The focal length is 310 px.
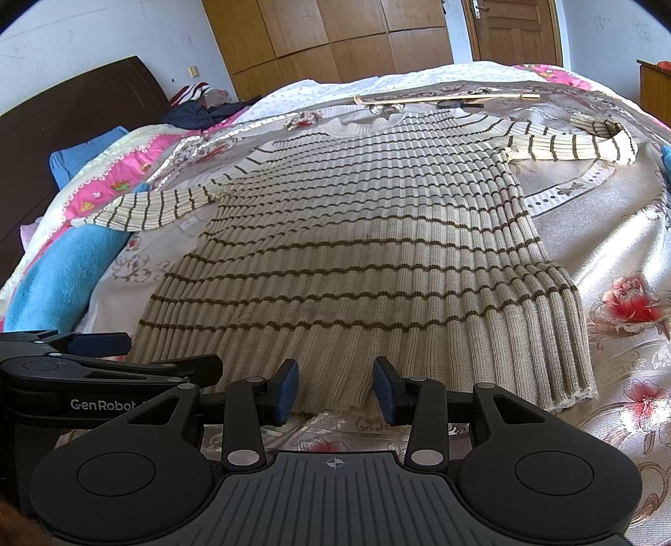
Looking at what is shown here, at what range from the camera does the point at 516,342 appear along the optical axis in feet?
0.476

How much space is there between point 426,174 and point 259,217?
19.6cm

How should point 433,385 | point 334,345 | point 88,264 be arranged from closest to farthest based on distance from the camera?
point 433,385 → point 334,345 → point 88,264

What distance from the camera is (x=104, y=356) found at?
0.618 feet

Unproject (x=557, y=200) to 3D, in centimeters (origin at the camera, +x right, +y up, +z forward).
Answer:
(21.7, 8.8, 24.3)

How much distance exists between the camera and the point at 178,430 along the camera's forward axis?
6.1 cm

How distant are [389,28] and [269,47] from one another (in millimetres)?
897

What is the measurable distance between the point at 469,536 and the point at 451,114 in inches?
20.63

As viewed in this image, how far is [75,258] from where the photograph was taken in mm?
350

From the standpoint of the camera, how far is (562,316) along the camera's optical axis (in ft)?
0.461

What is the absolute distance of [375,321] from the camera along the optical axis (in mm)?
191

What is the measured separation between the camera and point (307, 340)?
0.634 feet

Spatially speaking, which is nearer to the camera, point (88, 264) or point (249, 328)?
point (249, 328)

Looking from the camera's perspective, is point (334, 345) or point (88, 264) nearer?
point (334, 345)

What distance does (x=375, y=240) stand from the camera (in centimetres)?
24.6

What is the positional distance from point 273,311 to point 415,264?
0.108m

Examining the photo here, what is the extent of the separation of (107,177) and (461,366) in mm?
1018

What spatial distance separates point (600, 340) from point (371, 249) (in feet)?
0.590

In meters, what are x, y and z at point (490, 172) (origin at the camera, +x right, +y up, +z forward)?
(0.171, 0.130, 0.299)

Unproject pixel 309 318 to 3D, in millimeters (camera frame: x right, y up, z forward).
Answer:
(-18, -19, 210)

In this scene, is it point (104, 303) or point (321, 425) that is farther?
point (104, 303)

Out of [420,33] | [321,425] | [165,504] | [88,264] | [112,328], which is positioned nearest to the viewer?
[165,504]

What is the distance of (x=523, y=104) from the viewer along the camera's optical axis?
0.436m
